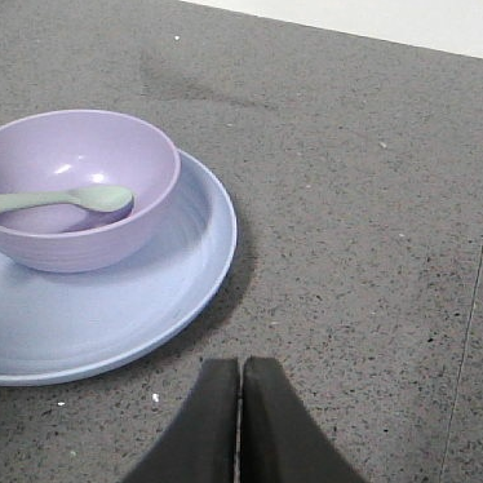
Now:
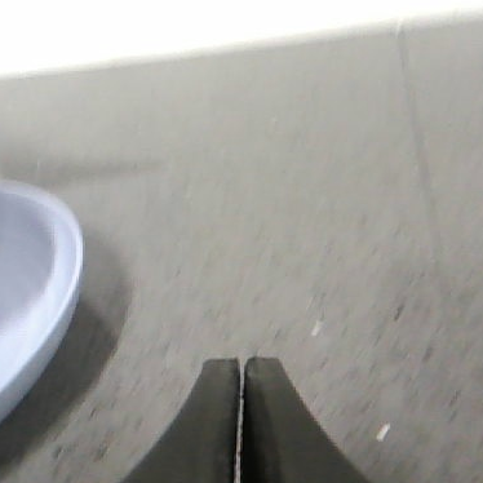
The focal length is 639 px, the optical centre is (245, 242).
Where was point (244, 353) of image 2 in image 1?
[321, 330]
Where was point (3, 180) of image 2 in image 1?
[167, 121]
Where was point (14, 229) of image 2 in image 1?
[184, 187]
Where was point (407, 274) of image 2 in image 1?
[441, 307]
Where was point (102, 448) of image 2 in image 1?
hidden
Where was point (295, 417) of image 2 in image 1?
on the gripper
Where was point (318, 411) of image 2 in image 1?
[357, 384]
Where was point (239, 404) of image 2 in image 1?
on the gripper
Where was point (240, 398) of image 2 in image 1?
on the gripper
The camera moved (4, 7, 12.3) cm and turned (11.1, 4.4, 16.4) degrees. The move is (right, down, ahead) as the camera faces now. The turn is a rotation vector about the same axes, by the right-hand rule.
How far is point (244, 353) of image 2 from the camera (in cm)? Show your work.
In image 1: (321, 330)
Lens distortion: small
With the camera's turn undone = (321, 330) rotated by (-11.1, -4.4, -16.4) degrees = (315, 439)
Parallax in y = 439 - 353 = 86 px
Pixels from centre = 439 - 242 = 197 px
Depth = (focal length * move down - pixels from centre * move ahead) / parallax = (639 * 7 - 197 * 12.3) / 86 = (4473 - 2423.1) / 86 = 2049.9 / 86 = 23.8 cm
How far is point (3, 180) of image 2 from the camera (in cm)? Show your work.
In image 1: (167, 121)
Lens distortion: small
With the camera's turn undone = (167, 121) rotated by (-11.1, -4.4, -16.4) degrees = (105, 278)
Parallax in x = 105 - 3 = 102 px
Pixels from centre = 105 - 245 = -140 px
Depth = (focal length * move right - pixels from centre * move ahead) / parallax = (639 * 4 - (-140) * 12.3) / 102 = (2556 - (-1722)) / 102 = 4278 / 102 = 41.9 cm
